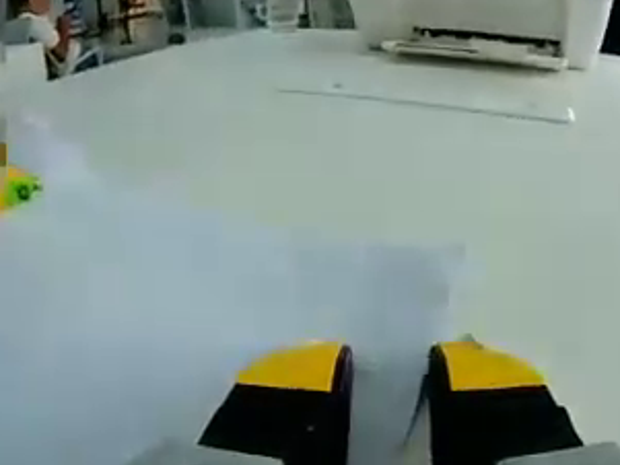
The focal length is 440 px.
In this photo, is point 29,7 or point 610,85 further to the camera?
point 29,7

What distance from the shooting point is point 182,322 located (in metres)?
0.147

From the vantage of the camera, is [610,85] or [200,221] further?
[610,85]

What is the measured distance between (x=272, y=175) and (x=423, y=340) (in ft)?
0.488

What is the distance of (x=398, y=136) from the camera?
29.9 centimetres

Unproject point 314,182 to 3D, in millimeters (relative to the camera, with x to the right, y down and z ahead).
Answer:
(2, -28, 241)

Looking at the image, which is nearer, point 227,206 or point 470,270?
point 470,270

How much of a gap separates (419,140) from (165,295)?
0.206 meters

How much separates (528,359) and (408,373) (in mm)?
38

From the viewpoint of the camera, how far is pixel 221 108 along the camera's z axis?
389 millimetres

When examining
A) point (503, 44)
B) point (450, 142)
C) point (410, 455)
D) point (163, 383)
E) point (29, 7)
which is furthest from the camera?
point (29, 7)

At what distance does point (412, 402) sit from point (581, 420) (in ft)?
0.159

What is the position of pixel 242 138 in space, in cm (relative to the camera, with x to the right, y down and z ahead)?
(-5.1, -6.7, 31.0)

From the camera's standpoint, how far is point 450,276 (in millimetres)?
161

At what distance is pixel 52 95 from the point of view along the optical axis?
1.667 feet

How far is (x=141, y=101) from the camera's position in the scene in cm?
43.5

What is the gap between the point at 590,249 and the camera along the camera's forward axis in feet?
0.533

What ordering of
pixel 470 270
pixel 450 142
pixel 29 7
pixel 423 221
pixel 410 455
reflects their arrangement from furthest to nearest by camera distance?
1. pixel 29 7
2. pixel 450 142
3. pixel 423 221
4. pixel 470 270
5. pixel 410 455

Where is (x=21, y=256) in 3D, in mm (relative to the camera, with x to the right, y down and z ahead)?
(-143, 19, 180)

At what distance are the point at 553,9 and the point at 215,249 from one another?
23.54 inches

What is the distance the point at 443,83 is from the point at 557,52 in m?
0.269

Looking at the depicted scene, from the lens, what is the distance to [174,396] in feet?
0.391

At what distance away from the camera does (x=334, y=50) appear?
677 mm
